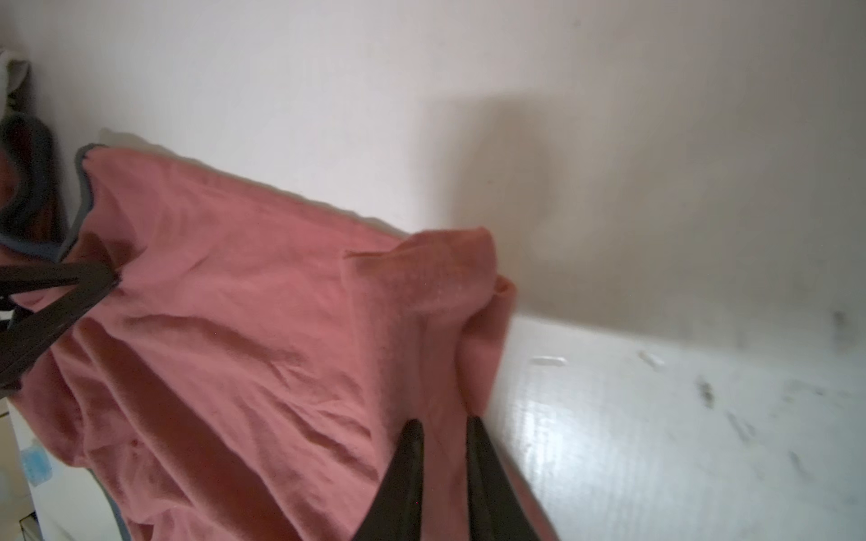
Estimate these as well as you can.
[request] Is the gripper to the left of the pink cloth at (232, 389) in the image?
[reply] no
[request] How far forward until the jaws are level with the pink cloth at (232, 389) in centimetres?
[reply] around 8.3cm
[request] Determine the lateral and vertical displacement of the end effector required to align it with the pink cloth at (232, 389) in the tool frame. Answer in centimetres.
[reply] left 13.7cm, down 7.3cm
